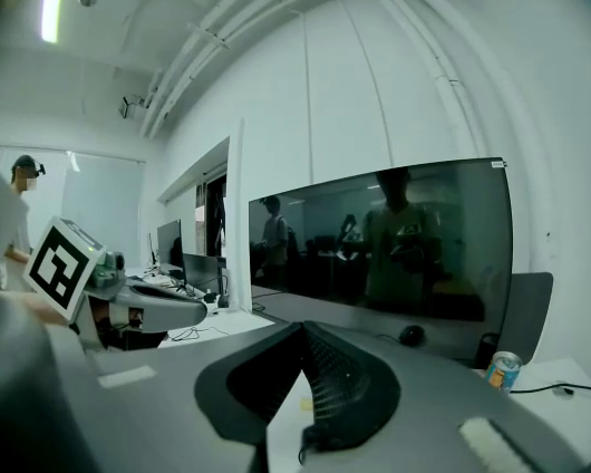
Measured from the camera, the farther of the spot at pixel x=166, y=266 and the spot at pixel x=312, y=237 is the spot at pixel x=166, y=266.
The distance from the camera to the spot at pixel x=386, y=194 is 27.0cm.
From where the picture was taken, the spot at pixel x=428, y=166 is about 22.2cm away.
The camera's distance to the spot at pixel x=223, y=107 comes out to 106.8cm.
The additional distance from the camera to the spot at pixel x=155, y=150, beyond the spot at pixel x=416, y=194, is 186.9cm.
